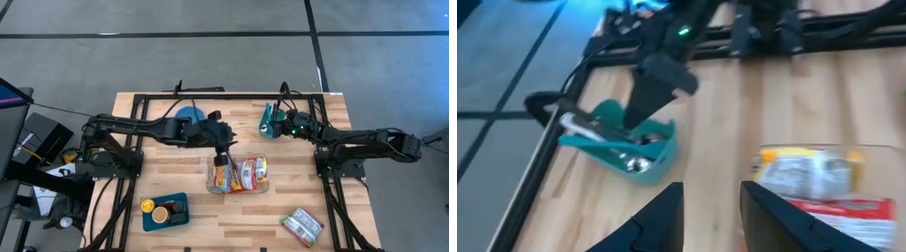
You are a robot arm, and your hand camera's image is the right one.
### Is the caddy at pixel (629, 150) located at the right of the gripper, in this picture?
Nope

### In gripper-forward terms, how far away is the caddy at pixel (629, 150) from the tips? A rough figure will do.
32 cm

